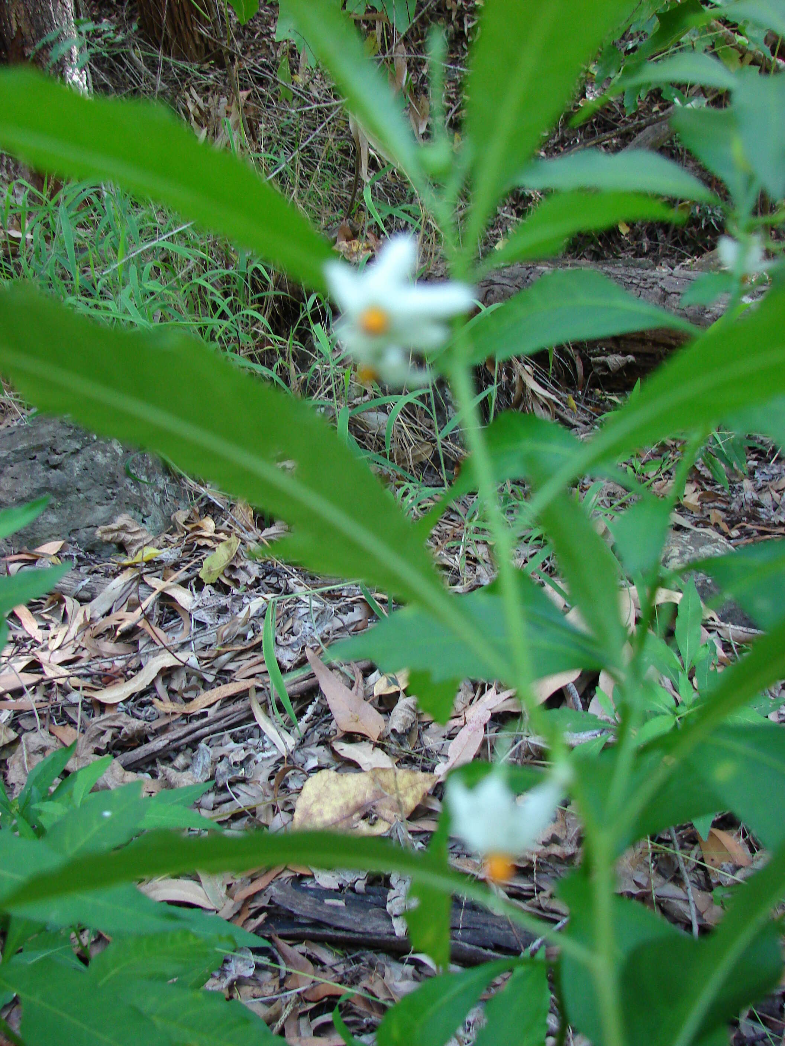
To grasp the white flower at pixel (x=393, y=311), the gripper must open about 2.0 cm.
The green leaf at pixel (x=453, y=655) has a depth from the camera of 16.5 cm.
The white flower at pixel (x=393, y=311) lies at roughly 13.6 cm from the camera.
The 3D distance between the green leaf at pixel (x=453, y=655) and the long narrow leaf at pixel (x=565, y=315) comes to 7.2 cm.
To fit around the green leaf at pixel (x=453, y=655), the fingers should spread 2.6 cm.
